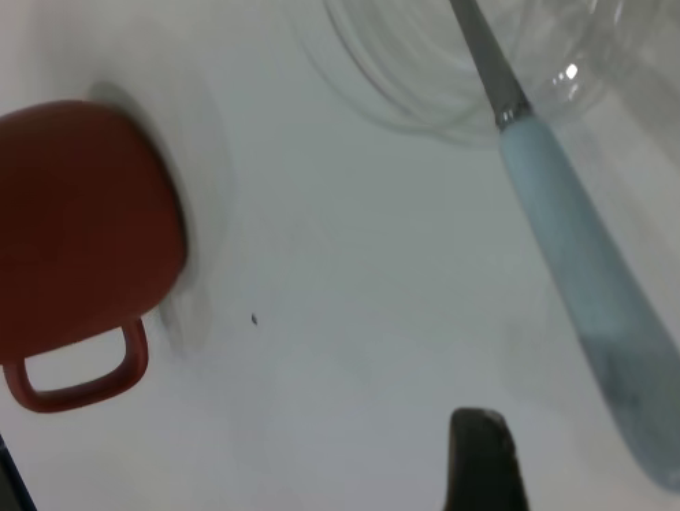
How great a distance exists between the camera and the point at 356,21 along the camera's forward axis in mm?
207

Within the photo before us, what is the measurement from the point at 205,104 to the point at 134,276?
7.5cm

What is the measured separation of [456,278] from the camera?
21.5 cm

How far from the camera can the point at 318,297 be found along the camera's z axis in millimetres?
272

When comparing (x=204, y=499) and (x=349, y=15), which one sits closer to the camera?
(x=349, y=15)

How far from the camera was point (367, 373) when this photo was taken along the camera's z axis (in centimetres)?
26.6

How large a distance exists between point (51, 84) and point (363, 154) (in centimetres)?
22.1

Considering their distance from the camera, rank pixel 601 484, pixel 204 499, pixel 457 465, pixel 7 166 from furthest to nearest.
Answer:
pixel 204 499, pixel 7 166, pixel 601 484, pixel 457 465

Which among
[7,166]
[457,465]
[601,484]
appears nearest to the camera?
[457,465]

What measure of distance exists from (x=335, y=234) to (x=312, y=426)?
0.303ft

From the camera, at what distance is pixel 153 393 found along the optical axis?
0.442 m

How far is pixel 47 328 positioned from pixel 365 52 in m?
0.165

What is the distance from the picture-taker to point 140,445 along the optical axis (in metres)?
0.495

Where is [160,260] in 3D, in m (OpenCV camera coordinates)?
(-0.069, 0.002, 0.321)

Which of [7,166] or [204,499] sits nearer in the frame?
[7,166]

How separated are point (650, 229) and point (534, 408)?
6.5 cm

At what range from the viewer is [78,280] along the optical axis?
0.300 meters

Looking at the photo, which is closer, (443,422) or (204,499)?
(443,422)

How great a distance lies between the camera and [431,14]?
0.613 ft

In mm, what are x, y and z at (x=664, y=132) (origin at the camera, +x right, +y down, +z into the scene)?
(59, -23, 153)

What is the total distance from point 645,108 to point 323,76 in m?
0.096

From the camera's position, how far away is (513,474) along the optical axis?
10.3 cm

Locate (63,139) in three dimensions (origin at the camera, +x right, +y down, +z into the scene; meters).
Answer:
(-0.101, -0.043, 0.305)
